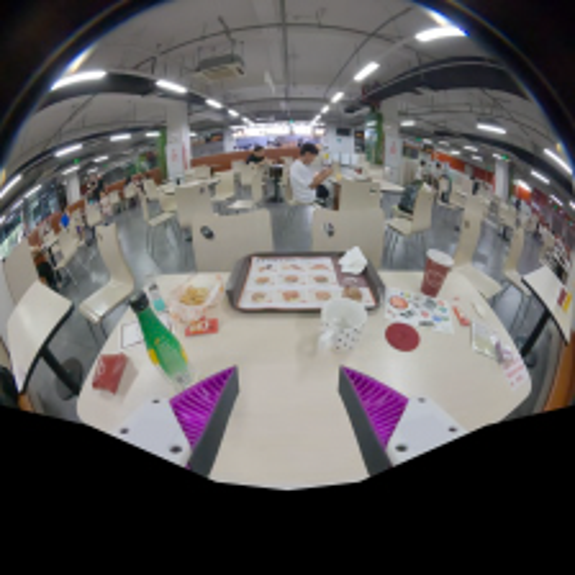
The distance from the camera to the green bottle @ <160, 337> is 30 centimetres.
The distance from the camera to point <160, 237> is 324 centimetres.
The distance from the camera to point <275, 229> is 320 centimetres.
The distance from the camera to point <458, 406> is 29 centimetres.
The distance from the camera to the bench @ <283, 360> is 44 centimetres.
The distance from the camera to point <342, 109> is 579 centimetres.
